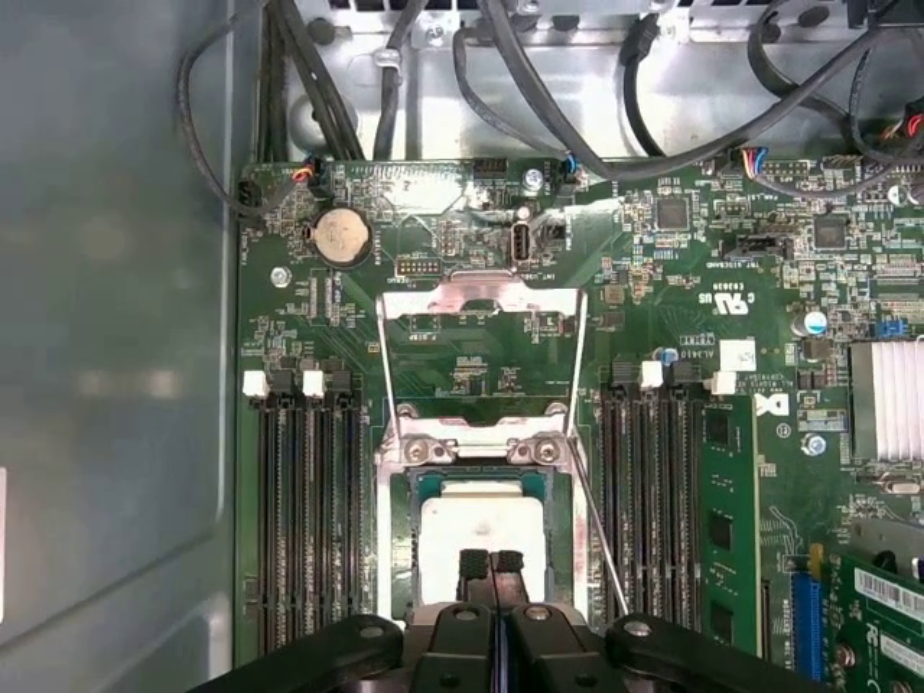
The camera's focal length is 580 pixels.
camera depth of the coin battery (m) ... 0.21
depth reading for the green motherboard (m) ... 0.21
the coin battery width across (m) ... 0.02
